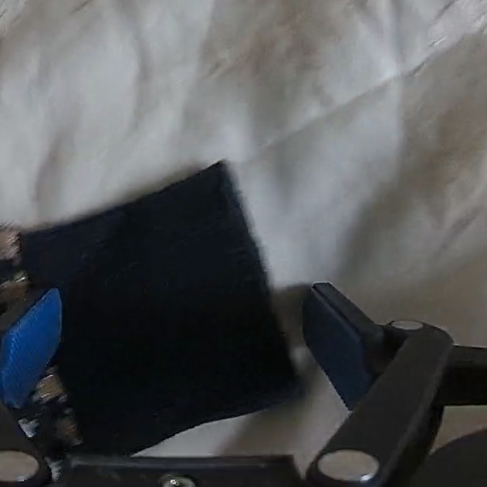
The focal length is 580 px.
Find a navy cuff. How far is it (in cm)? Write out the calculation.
Pixel: (167, 316)
Endpoints: (122, 204), (196, 427)
Apparent span = sqrt((196 - 122)^2 + (427 - 204)^2) = 235 px
Physical span: about 6.3 cm
Depth = focal length * physical span / apparent span = 580 * 6.3 / 235 = 15.5 cm
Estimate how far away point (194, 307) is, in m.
0.140
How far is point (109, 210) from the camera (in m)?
0.160
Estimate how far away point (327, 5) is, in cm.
15.3
